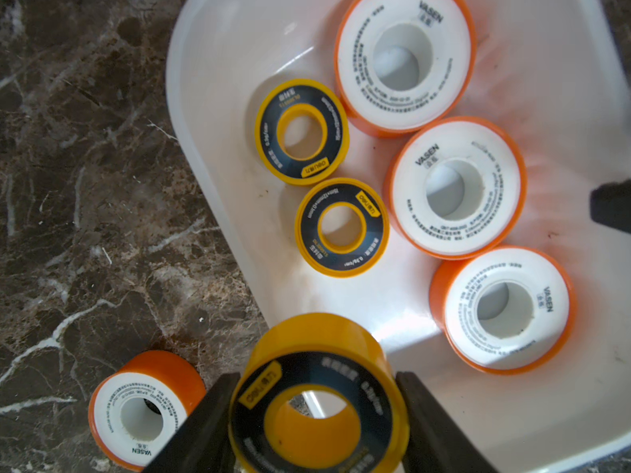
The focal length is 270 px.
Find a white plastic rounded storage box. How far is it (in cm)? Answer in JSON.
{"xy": [549, 418], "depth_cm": 13.2}
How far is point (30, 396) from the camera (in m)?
0.214
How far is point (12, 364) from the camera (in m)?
0.211
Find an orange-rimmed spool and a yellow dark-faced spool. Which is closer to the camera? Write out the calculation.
Orange-rimmed spool: pixel (144, 400), depth ~ 19.0 cm
Yellow dark-faced spool: pixel (317, 352), depth ~ 7.5 cm
Depths: 7.5 < 19.0
Answer: yellow dark-faced spool
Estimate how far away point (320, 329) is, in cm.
8.1
